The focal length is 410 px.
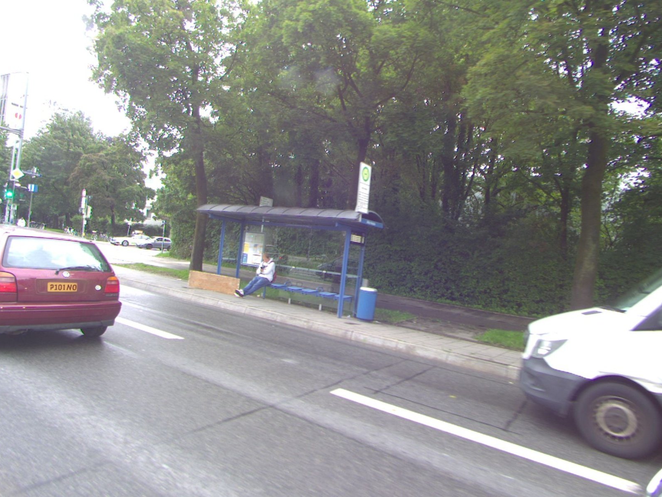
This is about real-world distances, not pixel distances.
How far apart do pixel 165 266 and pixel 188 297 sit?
9.94 metres

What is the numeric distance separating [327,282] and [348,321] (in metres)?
9.46

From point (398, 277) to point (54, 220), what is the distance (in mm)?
82317

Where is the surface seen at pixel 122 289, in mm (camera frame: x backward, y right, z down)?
(-5528, -2757, 525)

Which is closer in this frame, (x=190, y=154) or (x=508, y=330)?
(x=508, y=330)

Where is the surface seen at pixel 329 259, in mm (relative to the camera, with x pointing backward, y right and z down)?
(-19618, -24, 507)

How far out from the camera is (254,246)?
13.3 m

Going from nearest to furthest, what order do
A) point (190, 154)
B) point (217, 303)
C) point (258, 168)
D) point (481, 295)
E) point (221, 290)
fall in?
point (217, 303), point (221, 290), point (481, 295), point (190, 154), point (258, 168)

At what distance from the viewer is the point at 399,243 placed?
17.6 meters

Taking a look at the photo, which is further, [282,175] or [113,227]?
[113,227]

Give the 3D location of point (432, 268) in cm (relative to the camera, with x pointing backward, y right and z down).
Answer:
(-1673, 424, 80)

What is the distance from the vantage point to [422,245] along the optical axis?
55.8 feet

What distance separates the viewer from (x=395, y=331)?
9.15m

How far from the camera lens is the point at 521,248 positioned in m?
15.1

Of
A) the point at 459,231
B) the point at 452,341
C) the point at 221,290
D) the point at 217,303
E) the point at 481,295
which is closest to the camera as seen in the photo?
the point at 452,341

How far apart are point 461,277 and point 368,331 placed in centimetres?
922

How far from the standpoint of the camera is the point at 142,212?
58.1 metres

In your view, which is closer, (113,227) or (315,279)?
(315,279)

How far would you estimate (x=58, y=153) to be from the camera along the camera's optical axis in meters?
54.2

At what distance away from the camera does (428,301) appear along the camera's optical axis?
16201mm

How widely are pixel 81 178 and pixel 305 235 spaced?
44.3 metres

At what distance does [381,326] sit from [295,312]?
2.15 metres

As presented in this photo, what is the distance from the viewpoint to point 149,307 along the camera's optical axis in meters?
9.03
